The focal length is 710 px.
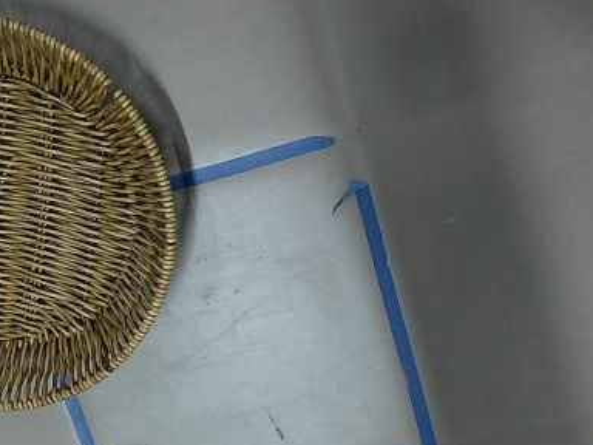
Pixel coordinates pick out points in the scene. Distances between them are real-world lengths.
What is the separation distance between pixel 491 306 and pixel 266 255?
0.508ft

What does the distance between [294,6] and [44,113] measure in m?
0.169

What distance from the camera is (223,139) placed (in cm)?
45.9

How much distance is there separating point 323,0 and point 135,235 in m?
0.190

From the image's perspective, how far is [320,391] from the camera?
0.493m

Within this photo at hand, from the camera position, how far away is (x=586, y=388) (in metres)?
0.488

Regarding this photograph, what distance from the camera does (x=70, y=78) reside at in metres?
0.431

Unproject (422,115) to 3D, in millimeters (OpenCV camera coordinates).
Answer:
(80, -68, 453)

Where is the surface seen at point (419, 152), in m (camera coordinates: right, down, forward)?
(0.079, -0.045, 0.458)

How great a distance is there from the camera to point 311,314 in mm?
481

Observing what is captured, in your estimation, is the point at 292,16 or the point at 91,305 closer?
the point at 292,16

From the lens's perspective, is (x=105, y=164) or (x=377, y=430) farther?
(x=377, y=430)

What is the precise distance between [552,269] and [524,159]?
0.076 meters

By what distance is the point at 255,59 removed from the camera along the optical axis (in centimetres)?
44.9

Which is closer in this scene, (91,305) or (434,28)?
(434,28)

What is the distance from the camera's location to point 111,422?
1.644 feet

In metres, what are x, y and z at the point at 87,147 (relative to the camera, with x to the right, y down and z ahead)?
(-0.132, -0.047, 0.451)

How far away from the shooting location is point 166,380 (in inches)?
19.42

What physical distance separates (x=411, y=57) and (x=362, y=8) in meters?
0.043

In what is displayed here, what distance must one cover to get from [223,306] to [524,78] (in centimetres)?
24.4

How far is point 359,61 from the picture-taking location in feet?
1.468
